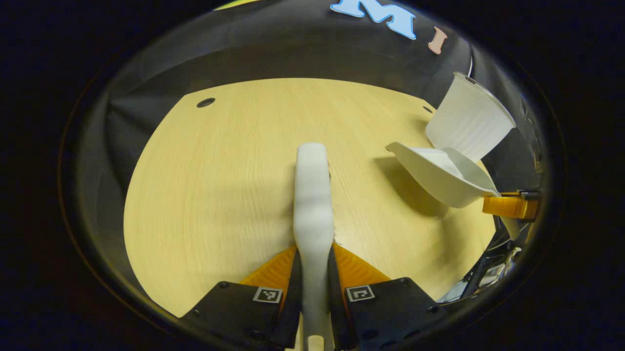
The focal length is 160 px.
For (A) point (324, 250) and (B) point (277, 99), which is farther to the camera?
(B) point (277, 99)

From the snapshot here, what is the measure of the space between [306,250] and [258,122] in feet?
0.91

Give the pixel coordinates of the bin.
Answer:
(469, 122)

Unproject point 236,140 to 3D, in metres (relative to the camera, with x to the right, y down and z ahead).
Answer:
(-0.137, -0.074, 0.247)

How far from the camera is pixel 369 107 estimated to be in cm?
37.6

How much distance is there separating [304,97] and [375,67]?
380 mm

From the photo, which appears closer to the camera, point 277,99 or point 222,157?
point 222,157

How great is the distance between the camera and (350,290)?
67mm

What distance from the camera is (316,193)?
140 millimetres

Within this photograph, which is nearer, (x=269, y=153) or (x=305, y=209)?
(x=305, y=209)

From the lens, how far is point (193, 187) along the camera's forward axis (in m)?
0.19

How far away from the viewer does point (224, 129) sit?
0.26 metres

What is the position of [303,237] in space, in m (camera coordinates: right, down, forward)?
(-0.007, 0.057, 0.120)

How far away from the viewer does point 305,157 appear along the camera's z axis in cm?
16.4

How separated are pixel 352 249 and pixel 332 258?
7.2 centimetres

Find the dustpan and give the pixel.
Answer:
(439, 176)

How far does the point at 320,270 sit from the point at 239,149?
0.759ft

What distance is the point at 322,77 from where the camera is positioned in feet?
1.53

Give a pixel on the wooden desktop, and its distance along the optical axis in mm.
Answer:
[219,185], 198 mm

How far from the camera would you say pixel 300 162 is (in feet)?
0.54

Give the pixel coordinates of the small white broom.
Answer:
[313,195]
